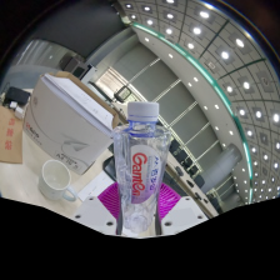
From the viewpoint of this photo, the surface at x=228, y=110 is 100.9 in away.
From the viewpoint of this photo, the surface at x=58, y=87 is 7.9 in away.
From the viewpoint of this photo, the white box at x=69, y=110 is 8.8 in away.
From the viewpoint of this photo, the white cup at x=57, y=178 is 9.2 in away.
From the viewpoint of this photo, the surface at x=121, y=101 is 164.9 in away.
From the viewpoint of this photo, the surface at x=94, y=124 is 10.2 in away.
